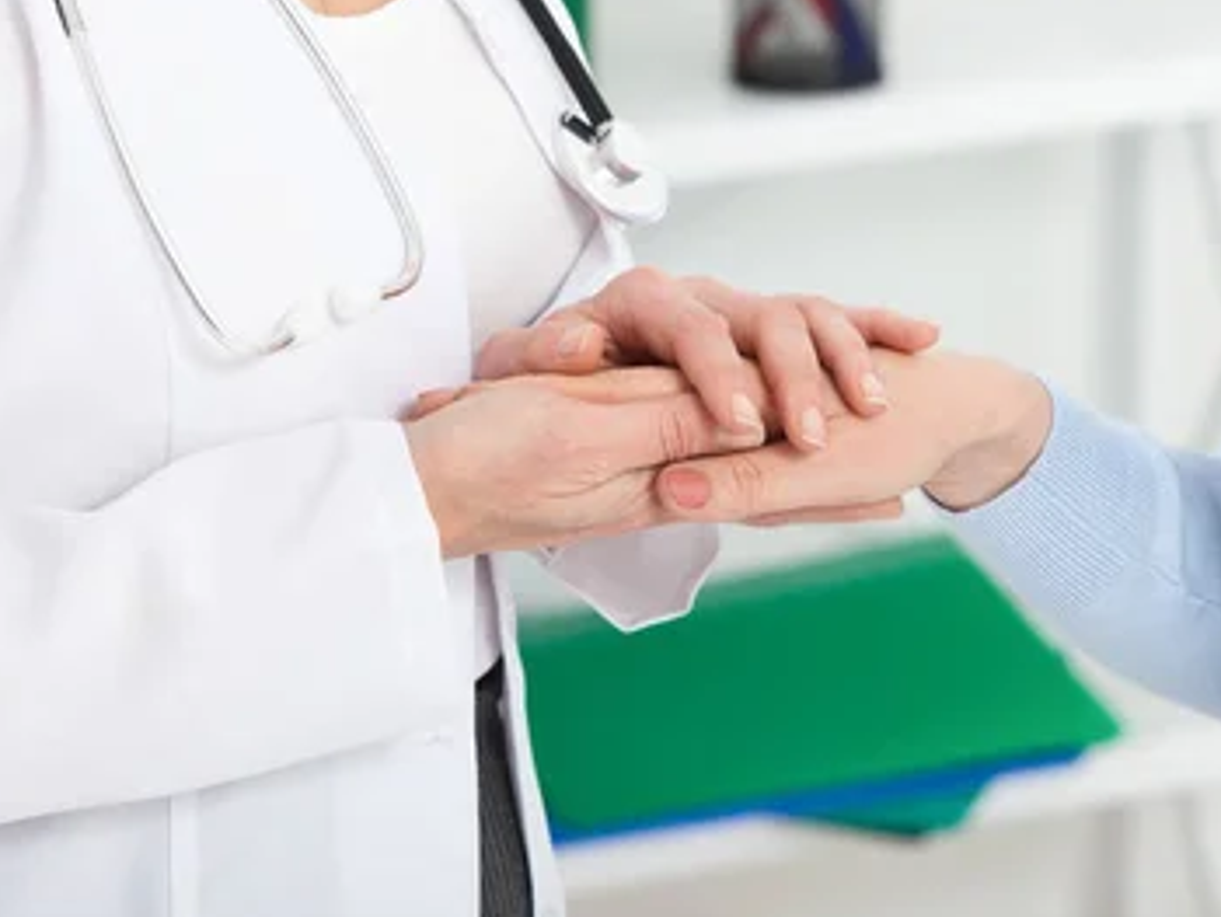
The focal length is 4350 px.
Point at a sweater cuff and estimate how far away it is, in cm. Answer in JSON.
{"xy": [1076, 510], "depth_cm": 192.1}
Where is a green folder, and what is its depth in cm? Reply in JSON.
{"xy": [807, 699], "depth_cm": 242.8}
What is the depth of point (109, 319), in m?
1.647
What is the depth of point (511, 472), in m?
1.697
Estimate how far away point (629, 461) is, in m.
1.725
